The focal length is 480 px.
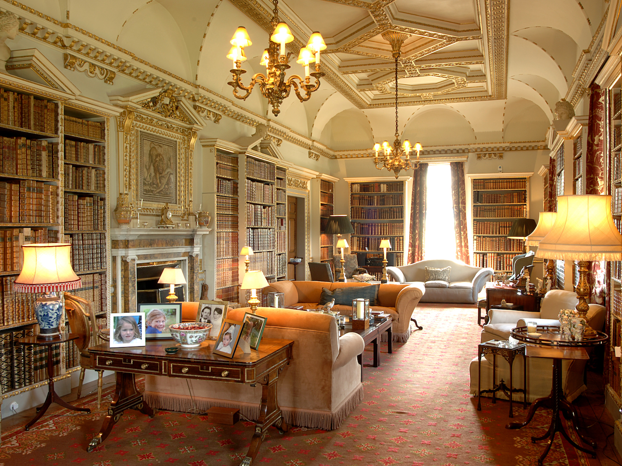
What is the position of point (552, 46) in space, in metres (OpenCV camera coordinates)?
(3.70, -2.86, 7.35)

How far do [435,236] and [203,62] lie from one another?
8119 millimetres

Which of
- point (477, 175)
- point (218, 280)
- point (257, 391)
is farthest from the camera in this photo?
point (477, 175)

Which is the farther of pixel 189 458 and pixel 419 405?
pixel 419 405

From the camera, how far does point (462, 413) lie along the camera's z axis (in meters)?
4.30

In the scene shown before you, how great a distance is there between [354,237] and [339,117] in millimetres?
3343

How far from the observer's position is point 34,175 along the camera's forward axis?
14.5ft

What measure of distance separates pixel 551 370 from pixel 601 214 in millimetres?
1844

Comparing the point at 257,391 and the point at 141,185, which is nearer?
the point at 257,391

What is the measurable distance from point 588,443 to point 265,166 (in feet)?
21.2

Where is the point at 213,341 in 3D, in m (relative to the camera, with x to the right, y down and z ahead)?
(-0.77, 0.86, 3.82)

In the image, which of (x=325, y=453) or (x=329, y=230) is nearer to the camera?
(x=325, y=453)

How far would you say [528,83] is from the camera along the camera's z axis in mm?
9672

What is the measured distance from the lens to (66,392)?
191 inches

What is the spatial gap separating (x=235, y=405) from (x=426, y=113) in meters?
10.3

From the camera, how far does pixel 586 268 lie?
3.70 m

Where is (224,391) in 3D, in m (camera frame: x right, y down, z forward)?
(-0.76, 1.41, 4.28)

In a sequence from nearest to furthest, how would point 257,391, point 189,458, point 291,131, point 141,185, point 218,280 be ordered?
point 189,458 < point 257,391 < point 141,185 < point 218,280 < point 291,131

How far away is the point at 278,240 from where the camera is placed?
9.59 metres

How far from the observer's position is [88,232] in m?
5.10

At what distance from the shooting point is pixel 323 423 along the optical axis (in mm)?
3913

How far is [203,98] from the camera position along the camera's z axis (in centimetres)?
712

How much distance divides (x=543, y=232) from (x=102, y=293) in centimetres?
487
